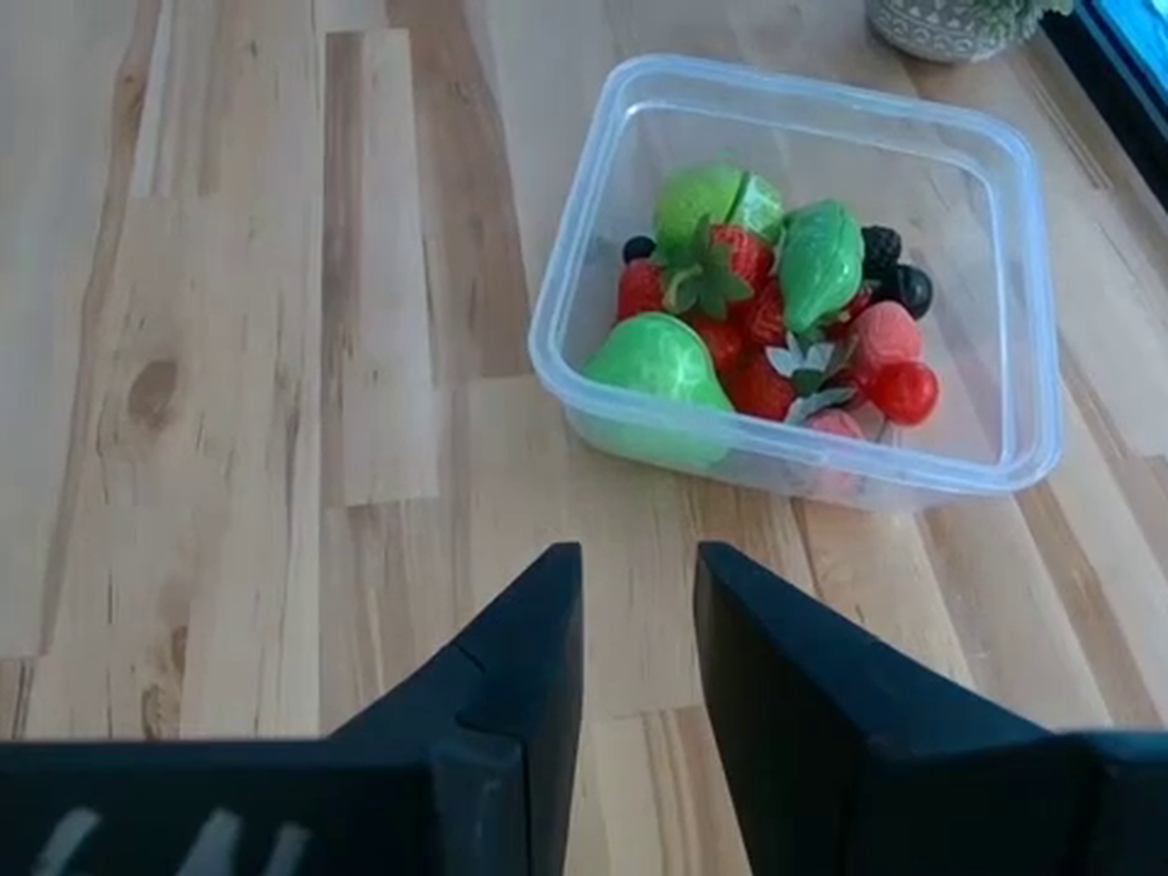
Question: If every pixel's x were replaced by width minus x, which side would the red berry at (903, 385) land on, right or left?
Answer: Left

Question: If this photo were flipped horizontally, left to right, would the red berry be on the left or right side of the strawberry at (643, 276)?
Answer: Left

